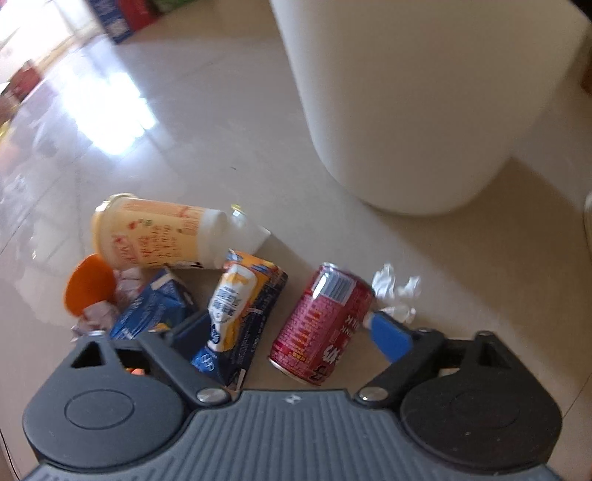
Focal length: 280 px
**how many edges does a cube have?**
A cube has 12 edges.

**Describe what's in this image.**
A dark gripper is over a shiny tiled floor with a red can, a bottle, wrappers and crumpled tissue lying near a big white bin-like container.

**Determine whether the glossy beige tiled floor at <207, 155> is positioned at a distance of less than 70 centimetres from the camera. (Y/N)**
Y.

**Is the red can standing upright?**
No, it's on its side.

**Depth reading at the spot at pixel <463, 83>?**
Roughly 9.6 centimetres.

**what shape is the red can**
Cylindrical

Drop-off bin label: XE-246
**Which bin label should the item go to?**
It should go to bin XE-246.

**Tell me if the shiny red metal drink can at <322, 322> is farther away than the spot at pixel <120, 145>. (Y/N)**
N.

